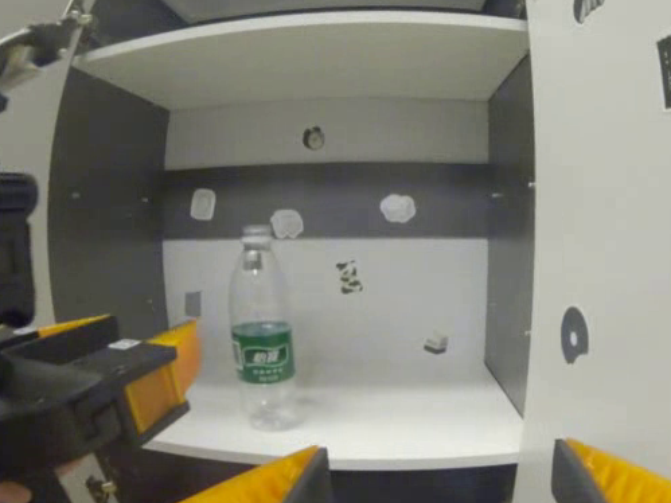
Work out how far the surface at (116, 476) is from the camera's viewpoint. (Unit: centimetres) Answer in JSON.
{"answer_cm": 39.6}
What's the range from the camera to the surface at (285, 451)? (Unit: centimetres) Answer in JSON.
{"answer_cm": 34.2}
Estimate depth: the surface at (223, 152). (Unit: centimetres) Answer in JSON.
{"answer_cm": 57.8}
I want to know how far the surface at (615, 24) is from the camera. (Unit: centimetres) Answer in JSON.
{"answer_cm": 15.8}
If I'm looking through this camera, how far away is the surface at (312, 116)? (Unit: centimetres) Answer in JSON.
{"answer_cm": 56.8}
